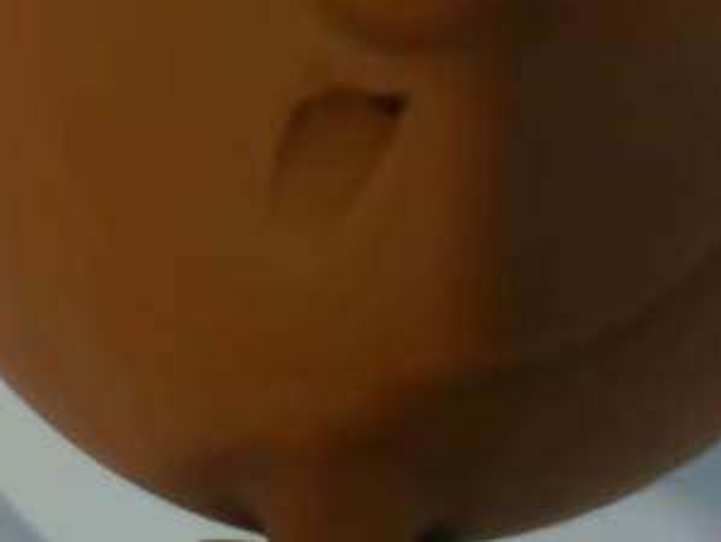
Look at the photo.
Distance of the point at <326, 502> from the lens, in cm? About 10.0 cm.
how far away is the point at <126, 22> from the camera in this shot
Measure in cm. About 9.7 cm.
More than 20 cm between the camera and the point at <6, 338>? No.
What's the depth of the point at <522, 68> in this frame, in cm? About 9.6 cm.
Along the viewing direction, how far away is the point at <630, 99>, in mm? About 99 mm.
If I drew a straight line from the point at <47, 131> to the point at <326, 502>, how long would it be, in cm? About 3.2 cm.
